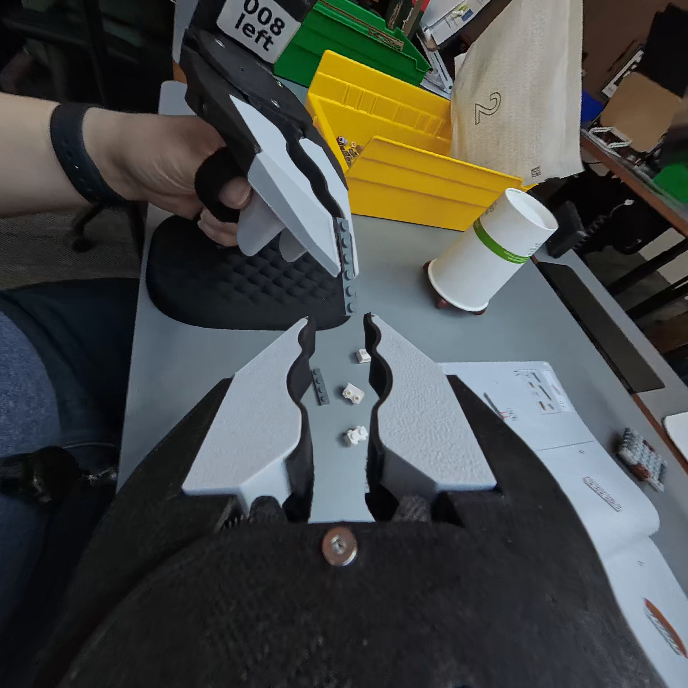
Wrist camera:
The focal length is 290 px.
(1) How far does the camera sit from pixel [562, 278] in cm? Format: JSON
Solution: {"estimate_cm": 52.6}
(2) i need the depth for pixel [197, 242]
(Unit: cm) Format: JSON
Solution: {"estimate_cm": 25.7}
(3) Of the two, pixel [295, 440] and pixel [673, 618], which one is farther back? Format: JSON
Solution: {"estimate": "pixel [673, 618]"}
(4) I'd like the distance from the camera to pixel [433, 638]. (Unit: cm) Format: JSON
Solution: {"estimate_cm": 4.1}
